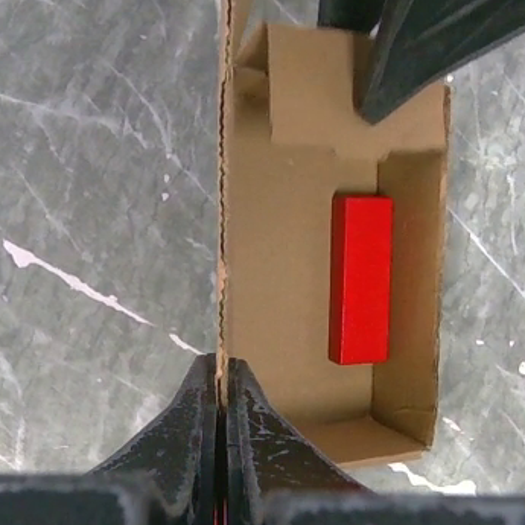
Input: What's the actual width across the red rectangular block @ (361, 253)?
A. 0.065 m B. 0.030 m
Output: B. 0.030 m
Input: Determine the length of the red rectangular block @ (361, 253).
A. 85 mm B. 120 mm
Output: A. 85 mm
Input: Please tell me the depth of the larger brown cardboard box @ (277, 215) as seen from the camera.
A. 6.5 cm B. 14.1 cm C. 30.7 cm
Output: C. 30.7 cm
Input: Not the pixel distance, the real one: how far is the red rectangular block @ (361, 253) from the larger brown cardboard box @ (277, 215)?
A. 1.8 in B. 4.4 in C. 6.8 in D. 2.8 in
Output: A. 1.8 in
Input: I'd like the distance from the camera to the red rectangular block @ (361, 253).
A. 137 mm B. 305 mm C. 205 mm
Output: B. 305 mm
